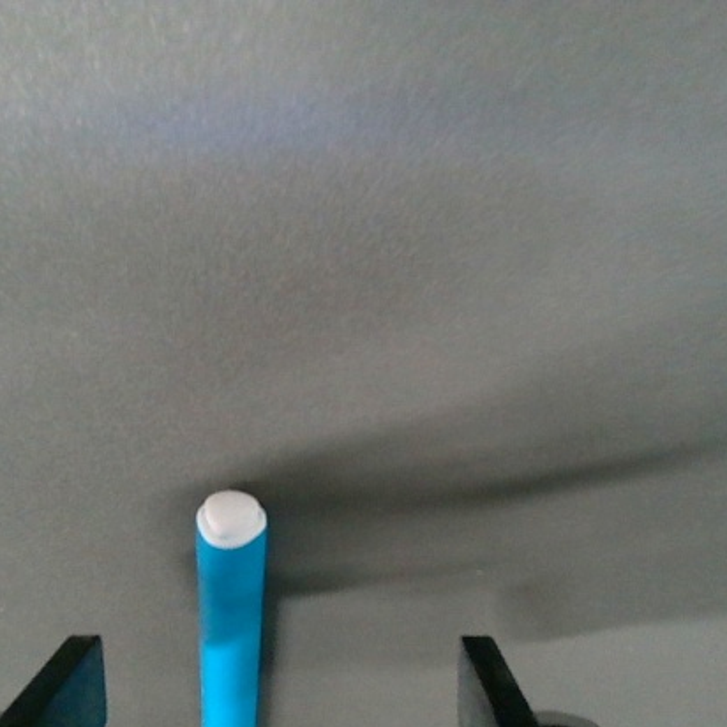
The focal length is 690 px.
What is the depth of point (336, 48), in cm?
9.7
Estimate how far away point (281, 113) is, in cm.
10.2
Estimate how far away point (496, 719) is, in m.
0.12
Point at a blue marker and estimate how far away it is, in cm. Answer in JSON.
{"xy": [230, 519], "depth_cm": 13.9}
